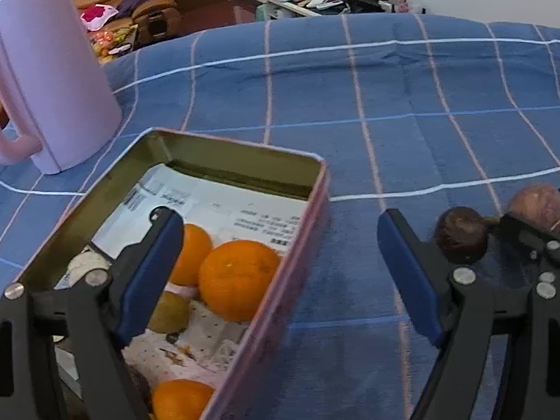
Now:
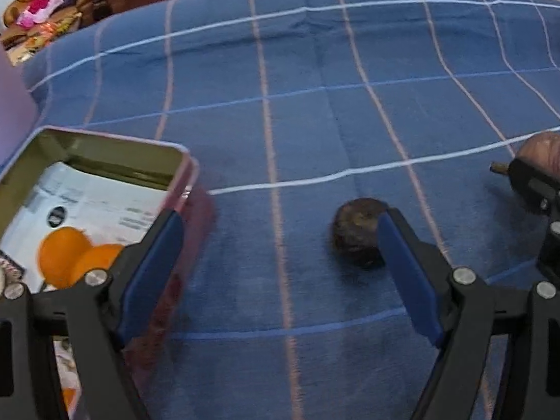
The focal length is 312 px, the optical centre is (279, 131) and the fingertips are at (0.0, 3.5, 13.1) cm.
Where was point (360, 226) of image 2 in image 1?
[461, 228]
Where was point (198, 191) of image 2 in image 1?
[326, 198]
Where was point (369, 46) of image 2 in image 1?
[449, 79]
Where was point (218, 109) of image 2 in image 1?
[320, 127]
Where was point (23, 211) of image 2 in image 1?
[121, 208]
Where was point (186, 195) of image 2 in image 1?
[320, 202]
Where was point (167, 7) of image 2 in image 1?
[265, 29]
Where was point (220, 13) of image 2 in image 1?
[317, 39]
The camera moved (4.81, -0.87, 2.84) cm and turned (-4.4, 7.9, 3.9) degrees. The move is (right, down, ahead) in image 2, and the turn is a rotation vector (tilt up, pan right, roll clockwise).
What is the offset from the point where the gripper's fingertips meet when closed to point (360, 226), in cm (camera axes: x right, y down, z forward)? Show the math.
In image 1: (461, 228)
Lens distortion: too large to triangulate
Estimated depth ≈ 14.3 cm
Right of the camera ≈ 3.9 cm
Down from the camera ≈ 4.6 cm
Offset = (right, down, depth) − fingertips = (3.9, 4.6, 14.3) − (0.0, 3.5, 13.1) = (3.9, 1.1, 1.2) cm
If I closed now, would that point be between the fingertips? maybe
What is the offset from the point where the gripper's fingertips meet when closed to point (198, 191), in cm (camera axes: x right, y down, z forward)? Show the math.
In image 1: (326, 198)
Lens distortion: small
Corrected for the turn = (326, 198) rotated by (4.4, -7.9, -3.9) degrees = (286, 171)
Disparity in x = 286 − 198 = 88 px
Pixels from centre = 286 − 279 = 7 px
Depth = (focal length × move right − pixels from centre × move ahead) ÷ disparity = (312 × 4.81 − 7 × 2.84) ÷ 88 = (1500.72 − 19.88) ÷ 88 = 1480.84 ÷ 88 = 16.8 cm
Right of the camera ≈ -4.5 cm
Down from the camera ≈ 3.3 cm
Offset = (right, down, depth) − fingertips = (-4.5, 3.3, 16.8) − (0.0, 3.5, 13.1) = (-4.5, -0.2, 3.7) cm
If I closed now, would that point be between the fingertips? no
